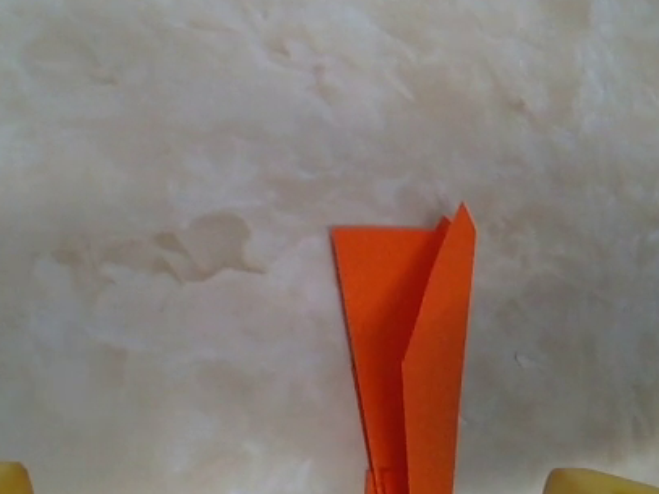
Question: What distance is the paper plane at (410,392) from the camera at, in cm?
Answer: about 24 cm

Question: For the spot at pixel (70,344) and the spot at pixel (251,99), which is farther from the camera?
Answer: the spot at pixel (251,99)

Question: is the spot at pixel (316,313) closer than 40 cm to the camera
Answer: yes

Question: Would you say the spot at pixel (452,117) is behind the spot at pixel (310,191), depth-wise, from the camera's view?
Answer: yes

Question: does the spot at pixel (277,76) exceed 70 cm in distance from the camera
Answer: no

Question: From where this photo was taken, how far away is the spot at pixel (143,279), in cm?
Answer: about 22 cm

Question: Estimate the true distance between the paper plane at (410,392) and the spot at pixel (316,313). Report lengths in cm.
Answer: about 5 cm

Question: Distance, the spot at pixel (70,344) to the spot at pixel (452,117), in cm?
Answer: about 23 cm

